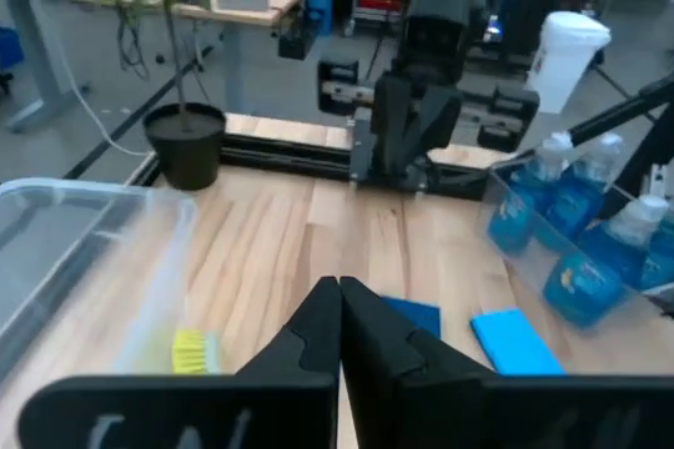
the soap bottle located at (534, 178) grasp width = 56 mm
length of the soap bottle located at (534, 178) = 166 mm
